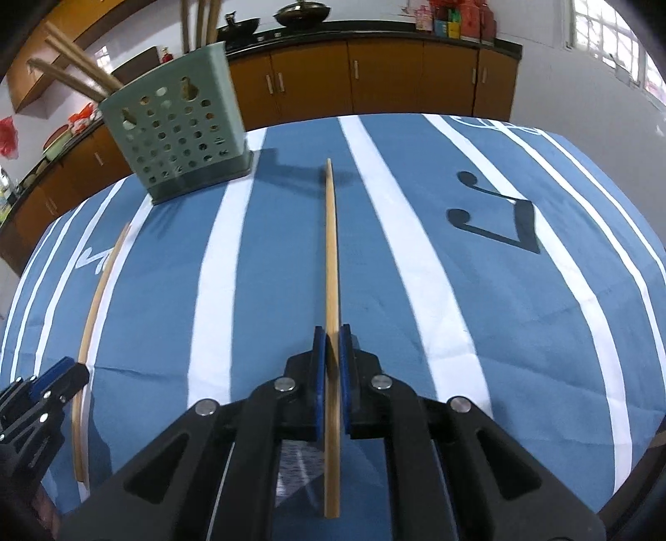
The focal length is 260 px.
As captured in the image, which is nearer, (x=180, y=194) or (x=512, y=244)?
(x=512, y=244)

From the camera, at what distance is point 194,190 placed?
0.238 metres

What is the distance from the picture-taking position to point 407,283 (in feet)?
0.483

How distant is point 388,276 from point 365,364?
0.251 feet

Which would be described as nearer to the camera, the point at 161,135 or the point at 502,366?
the point at 502,366

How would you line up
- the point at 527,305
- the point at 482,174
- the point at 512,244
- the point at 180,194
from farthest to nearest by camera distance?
the point at 180,194 > the point at 482,174 > the point at 512,244 > the point at 527,305

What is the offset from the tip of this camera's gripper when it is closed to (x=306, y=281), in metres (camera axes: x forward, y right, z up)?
(0.026, -0.017, 0.031)

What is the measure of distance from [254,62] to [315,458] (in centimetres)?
137.9

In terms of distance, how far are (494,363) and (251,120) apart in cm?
140.6

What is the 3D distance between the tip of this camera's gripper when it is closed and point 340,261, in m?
0.054

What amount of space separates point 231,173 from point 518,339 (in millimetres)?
282

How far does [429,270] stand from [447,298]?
0.071 ft

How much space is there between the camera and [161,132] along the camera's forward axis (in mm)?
177

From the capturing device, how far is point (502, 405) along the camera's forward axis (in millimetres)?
97

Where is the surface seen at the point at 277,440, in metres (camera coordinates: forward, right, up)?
(0.054, -0.014, -0.043)

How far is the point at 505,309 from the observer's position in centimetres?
12.9

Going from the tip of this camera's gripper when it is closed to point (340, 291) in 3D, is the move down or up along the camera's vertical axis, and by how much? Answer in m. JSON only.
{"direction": "up", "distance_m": 0.025}

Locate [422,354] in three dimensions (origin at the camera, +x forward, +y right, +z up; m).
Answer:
(0.121, 0.046, -0.043)

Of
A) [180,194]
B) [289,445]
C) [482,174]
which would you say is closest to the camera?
[289,445]

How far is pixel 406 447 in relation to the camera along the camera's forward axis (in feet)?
0.155

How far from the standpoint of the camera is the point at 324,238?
175 millimetres

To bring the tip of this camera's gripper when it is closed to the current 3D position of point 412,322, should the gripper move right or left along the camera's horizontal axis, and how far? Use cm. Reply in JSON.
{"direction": "right", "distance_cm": 4.2}

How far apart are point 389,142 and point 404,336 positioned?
225mm

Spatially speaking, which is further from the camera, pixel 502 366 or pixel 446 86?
pixel 446 86

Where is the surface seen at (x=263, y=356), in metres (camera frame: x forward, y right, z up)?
(0.128, -0.036, -0.045)

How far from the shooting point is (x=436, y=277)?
0.485ft

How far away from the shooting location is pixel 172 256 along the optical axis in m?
0.181
